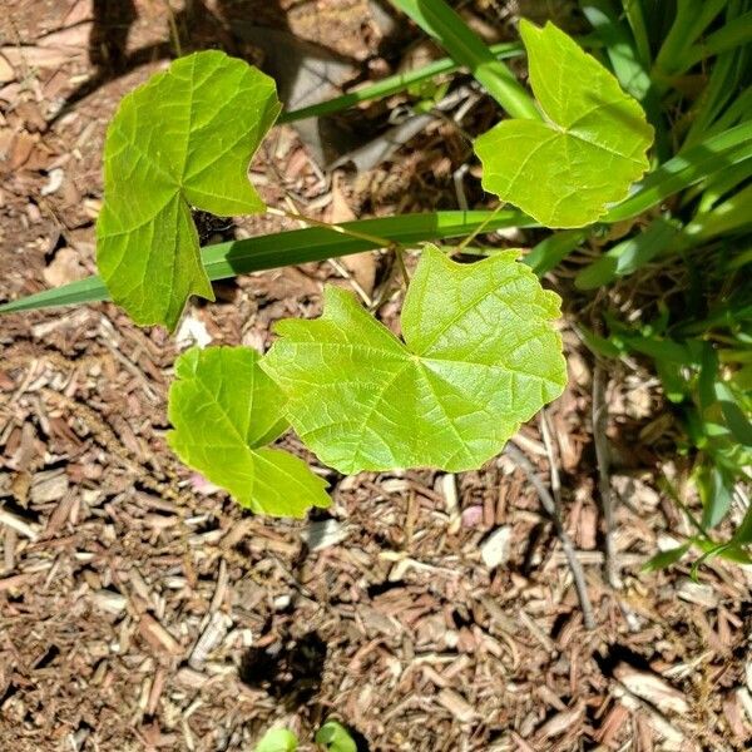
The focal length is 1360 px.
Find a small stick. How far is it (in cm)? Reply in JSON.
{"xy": [603, 475], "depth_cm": 54.0}
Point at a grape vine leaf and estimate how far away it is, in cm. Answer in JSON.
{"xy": [428, 371], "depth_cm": 39.2}
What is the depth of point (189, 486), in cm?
53.0
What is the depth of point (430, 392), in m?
0.391
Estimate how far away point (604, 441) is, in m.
0.542
